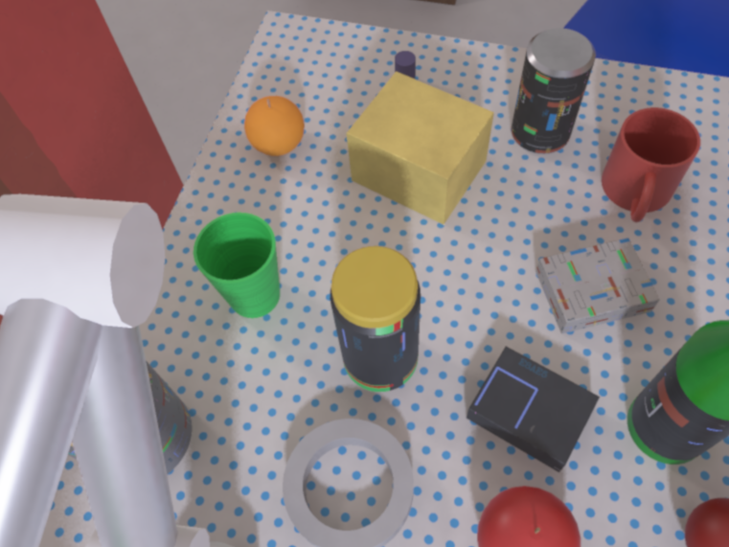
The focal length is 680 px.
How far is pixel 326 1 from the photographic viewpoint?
2.21 m

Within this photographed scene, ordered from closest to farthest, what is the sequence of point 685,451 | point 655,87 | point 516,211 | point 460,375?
point 685,451 → point 460,375 → point 516,211 → point 655,87

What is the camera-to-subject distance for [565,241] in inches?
27.44

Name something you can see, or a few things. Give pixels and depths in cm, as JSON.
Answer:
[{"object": "mug", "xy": [655, 146], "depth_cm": 71.8}, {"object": "box", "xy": [419, 146], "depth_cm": 66.6}, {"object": "cup", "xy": [239, 258], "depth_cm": 66.9}]

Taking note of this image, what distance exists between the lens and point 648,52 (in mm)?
1400

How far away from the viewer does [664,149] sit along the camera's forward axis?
2.344 ft

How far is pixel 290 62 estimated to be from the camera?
0.84 m

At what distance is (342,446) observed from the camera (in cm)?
60.7

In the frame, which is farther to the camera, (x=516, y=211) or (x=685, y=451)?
(x=516, y=211)

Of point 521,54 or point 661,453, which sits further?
point 521,54

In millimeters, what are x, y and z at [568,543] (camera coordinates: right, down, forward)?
(149, 198, 497)

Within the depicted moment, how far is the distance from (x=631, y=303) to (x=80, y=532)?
0.53m

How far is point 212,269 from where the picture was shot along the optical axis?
637 millimetres

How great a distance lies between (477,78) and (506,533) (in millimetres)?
527

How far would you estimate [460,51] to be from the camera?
32.91 inches

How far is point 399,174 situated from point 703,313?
1.056 feet

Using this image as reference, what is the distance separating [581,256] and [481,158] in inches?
5.99

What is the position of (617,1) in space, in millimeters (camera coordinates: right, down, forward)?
(547, -589, 1477)
